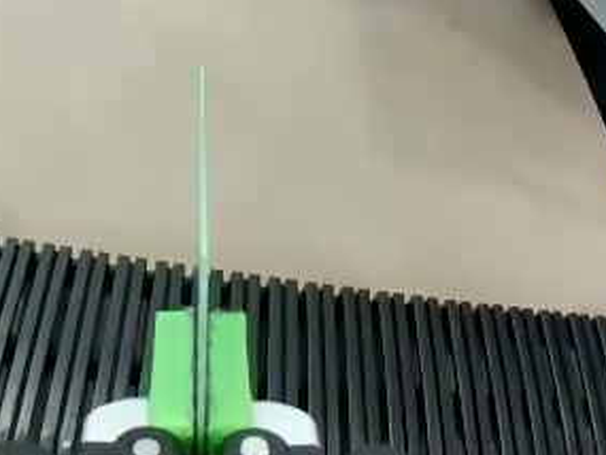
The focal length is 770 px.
Out of the surface at column 26, row 237 and the surface at column 604, row 47, the one further from the camera is the surface at column 604, row 47.
The surface at column 239, row 296 lies at roughly 30.5 cm from the camera.
The distance separating the surface at column 230, row 215 and the surface at column 26, row 237 is roughly 9.6 cm.
The z-distance from the camera to the surface at column 456, row 315 is 32.3 cm.
